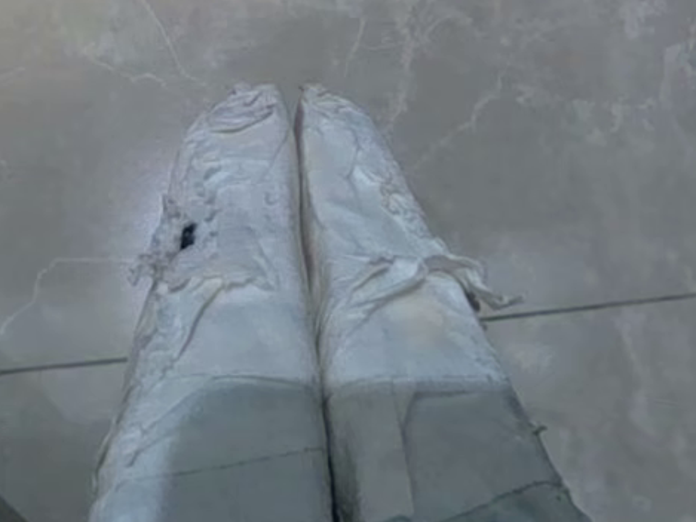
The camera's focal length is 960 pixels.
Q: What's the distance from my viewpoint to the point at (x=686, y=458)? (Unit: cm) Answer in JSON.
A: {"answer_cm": 65.5}
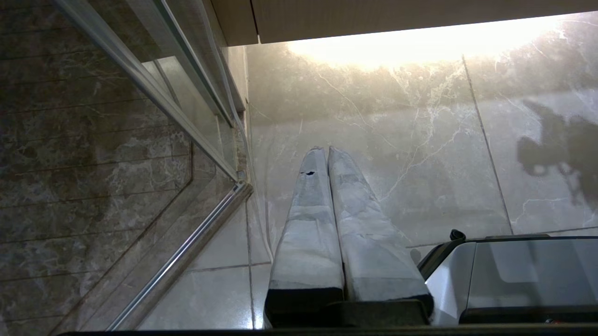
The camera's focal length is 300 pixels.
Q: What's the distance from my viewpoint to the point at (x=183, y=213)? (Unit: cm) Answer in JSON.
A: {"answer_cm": 61.9}
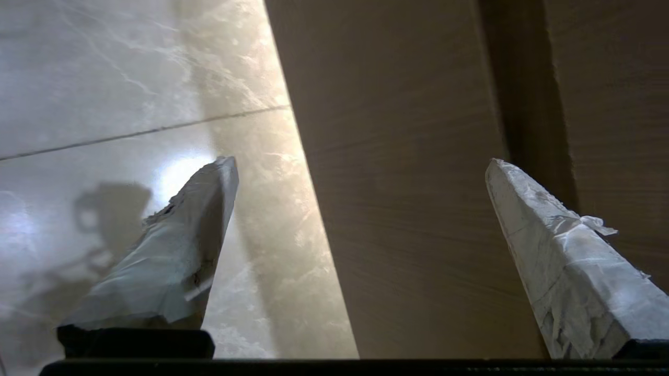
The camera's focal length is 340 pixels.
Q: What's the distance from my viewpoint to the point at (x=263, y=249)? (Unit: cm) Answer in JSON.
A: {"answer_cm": 57.3}
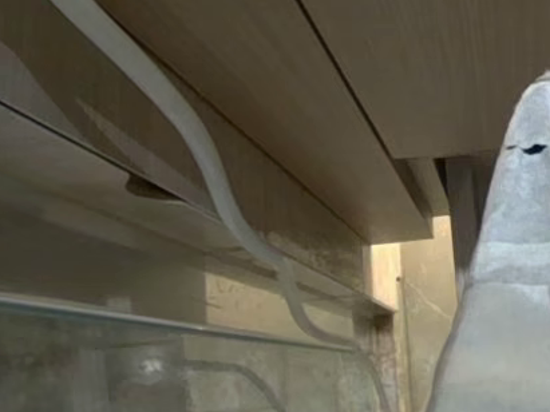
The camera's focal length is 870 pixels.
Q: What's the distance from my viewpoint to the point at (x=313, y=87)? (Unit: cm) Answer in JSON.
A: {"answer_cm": 35.4}
